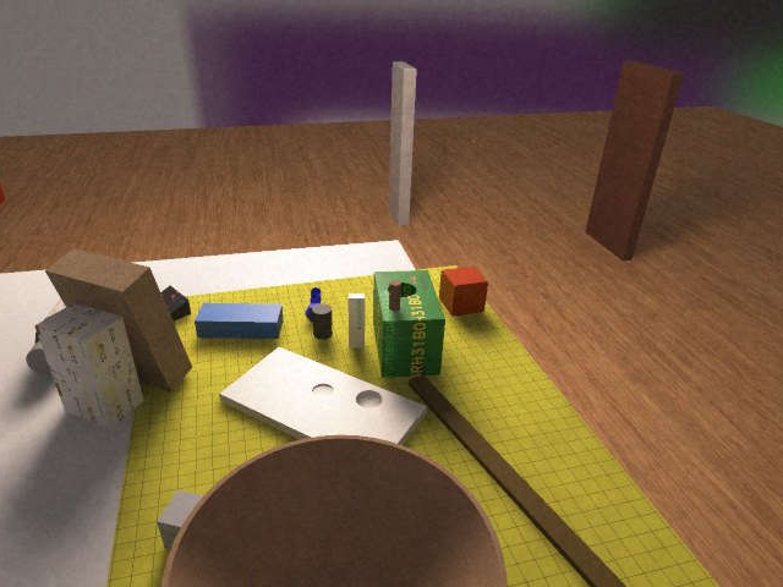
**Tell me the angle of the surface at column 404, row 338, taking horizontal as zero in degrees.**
90

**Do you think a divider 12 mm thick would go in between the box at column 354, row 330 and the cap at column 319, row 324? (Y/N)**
Y

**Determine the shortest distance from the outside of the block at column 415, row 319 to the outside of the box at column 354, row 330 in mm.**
12

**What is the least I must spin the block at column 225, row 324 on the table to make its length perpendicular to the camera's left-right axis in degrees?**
88

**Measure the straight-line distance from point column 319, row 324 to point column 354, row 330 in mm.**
39

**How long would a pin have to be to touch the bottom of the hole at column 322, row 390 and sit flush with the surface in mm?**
3

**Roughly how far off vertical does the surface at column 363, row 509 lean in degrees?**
40

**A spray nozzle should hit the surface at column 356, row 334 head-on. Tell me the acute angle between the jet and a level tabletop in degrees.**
0

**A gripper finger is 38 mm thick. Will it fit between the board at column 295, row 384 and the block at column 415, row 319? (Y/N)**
N

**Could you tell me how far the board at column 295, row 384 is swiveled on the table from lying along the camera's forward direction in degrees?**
62

